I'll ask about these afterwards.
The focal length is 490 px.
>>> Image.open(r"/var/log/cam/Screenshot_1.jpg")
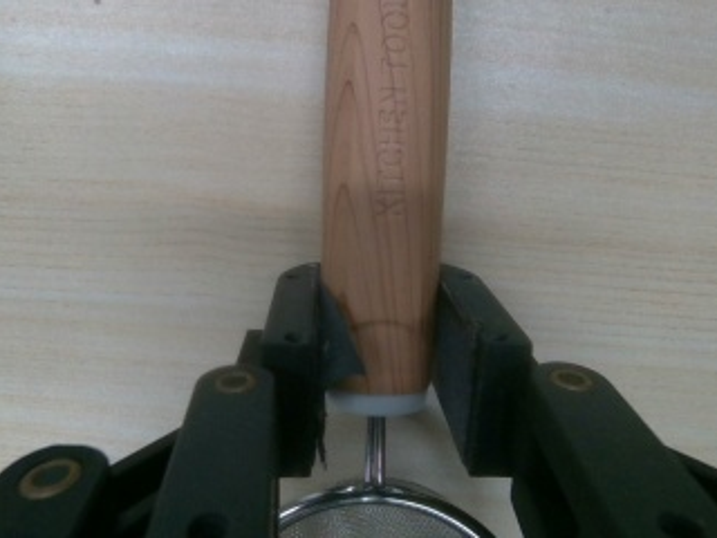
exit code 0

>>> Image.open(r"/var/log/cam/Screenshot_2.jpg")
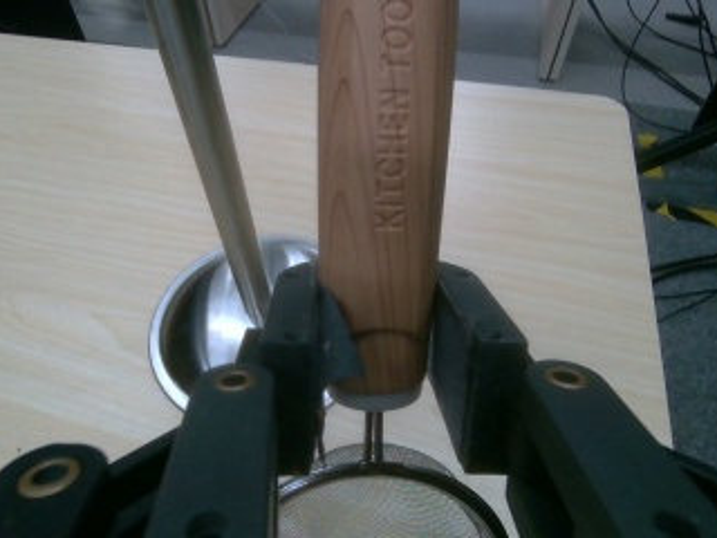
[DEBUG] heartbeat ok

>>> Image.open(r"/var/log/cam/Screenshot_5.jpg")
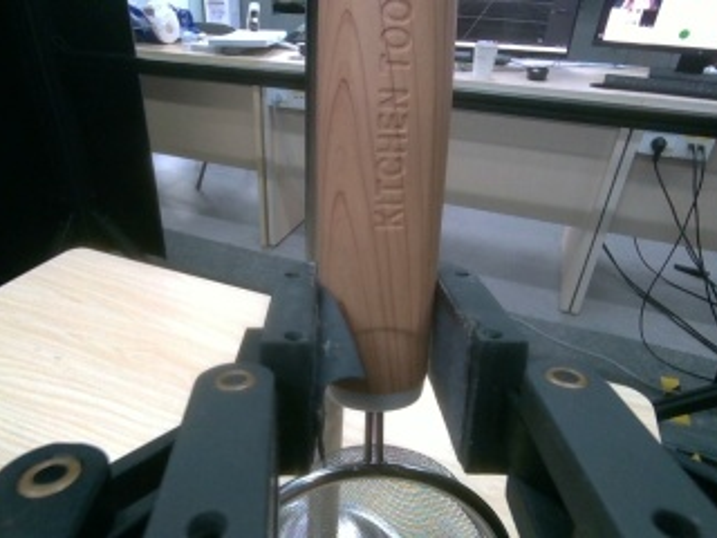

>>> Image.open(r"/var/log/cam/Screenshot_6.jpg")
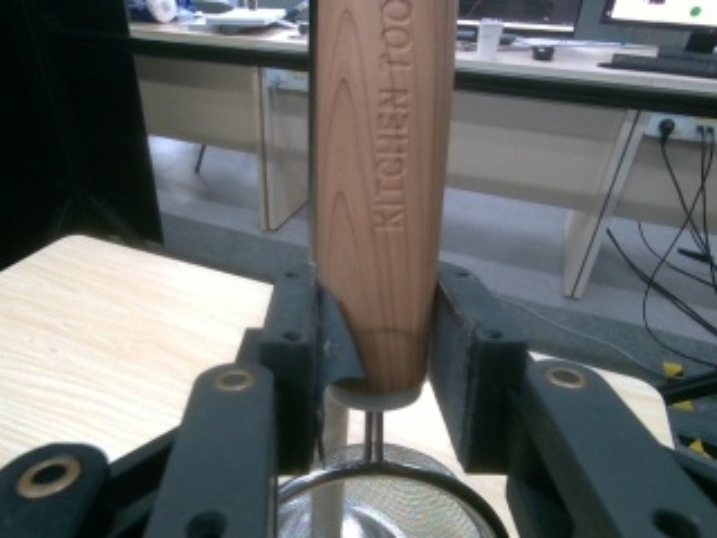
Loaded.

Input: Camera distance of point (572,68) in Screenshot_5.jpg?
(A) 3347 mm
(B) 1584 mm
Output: (B)
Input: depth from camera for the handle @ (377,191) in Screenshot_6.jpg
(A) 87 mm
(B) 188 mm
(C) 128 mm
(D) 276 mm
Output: (A)
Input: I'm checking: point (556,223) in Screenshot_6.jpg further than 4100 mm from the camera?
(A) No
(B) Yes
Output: (A)
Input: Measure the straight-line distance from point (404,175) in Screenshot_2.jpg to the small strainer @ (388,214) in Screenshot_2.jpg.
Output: 7 mm
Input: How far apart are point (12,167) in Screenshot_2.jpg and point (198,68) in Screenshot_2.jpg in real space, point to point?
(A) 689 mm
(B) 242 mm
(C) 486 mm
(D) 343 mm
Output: (D)
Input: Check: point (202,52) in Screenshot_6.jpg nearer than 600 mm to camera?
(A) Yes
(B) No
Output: (B)
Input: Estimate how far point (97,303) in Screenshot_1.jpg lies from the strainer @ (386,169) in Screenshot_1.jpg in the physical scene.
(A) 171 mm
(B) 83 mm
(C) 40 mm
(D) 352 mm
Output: (B)
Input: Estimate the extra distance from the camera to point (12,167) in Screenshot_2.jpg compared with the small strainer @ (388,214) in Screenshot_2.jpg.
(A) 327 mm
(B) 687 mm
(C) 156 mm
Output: (A)
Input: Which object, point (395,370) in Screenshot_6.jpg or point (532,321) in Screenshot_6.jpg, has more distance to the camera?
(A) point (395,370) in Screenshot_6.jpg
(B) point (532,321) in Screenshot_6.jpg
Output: (B)
